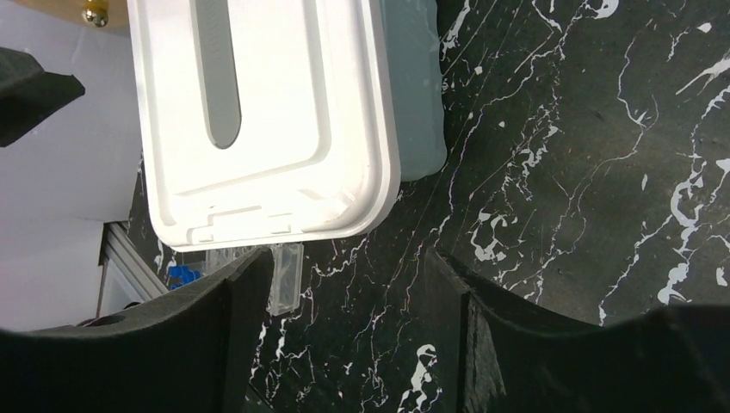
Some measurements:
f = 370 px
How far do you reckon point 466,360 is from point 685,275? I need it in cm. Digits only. 22.7
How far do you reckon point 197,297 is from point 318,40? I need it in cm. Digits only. 14.7
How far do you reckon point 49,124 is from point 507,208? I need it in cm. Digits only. 66.8
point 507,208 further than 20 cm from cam Yes
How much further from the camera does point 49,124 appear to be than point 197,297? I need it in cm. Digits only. 47.5
